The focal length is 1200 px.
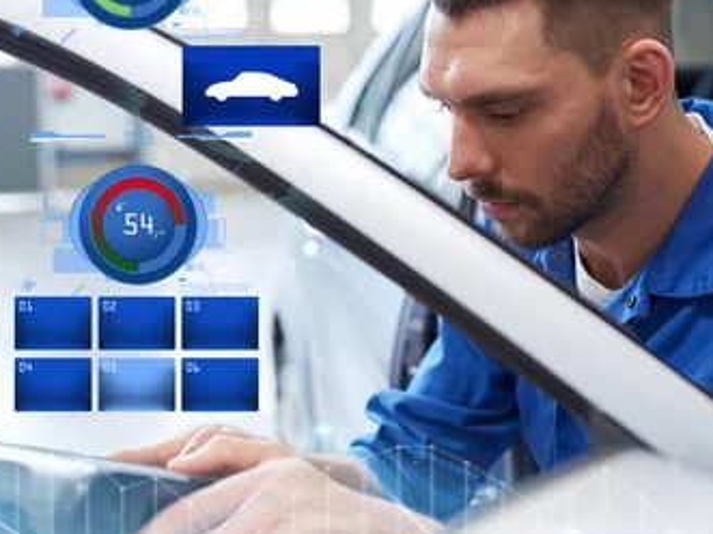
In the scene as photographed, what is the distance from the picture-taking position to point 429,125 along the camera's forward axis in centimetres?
179

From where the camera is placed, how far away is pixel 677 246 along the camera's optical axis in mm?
1137

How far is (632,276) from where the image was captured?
3.90 feet

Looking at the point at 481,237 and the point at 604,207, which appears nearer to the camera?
the point at 481,237

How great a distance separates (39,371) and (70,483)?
0.08 metres

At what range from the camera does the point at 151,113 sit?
0.85 metres

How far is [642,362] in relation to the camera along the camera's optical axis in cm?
82

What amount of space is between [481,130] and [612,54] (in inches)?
5.2

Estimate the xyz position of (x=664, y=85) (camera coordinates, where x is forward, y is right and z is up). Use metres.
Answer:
(1.04, 0.27, 0.16)

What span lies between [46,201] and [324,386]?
105cm

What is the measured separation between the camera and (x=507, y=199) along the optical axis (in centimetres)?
102

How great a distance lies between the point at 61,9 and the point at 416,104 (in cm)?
105

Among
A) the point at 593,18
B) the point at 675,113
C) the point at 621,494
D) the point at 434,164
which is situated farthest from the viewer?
the point at 434,164

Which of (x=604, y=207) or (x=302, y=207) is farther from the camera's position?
(x=604, y=207)

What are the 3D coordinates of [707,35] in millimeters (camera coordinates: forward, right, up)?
(4342, 1285, 847)

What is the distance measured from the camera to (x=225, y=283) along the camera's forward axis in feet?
2.77

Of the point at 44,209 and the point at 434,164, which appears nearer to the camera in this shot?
the point at 44,209

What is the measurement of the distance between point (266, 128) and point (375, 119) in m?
1.18

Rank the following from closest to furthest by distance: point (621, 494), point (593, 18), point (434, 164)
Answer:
point (621, 494) → point (593, 18) → point (434, 164)

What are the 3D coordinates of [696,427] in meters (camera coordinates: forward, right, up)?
(0.81, 0.23, -0.11)

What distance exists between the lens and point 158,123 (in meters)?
0.86

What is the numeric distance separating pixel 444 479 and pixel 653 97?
40 centimetres

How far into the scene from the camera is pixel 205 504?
846mm
